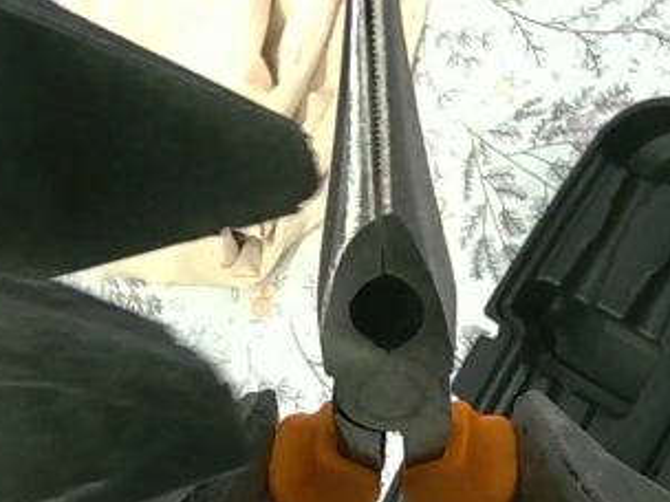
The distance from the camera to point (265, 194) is 13.8 cm.
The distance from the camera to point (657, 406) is 28.7 cm.
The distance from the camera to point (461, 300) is 38.6 cm.
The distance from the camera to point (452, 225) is 40.3 cm.
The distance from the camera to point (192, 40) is 52.3 cm.
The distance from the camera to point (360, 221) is 10.7 cm.
